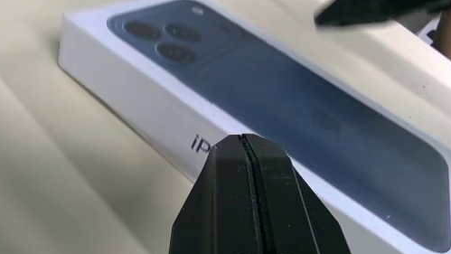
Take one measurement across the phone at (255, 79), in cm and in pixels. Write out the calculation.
Physical size: about 16.1 cm
Edges: (149, 7), (449, 212)
Apparent size = sqrt((449 - 149)^2 + (212 - 7)^2) = 363 px
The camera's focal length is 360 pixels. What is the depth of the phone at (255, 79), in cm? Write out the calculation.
Depth = focal length * physical size / apparent size = 360 * 16.1 / 363 = 16.0 cm
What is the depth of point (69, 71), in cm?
16.1
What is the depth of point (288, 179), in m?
0.071
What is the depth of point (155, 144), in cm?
15.2
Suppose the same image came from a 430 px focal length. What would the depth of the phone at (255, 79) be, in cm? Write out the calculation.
Depth = focal length * physical size / apparent size = 430 * 16.1 / 363 = 19.1 cm
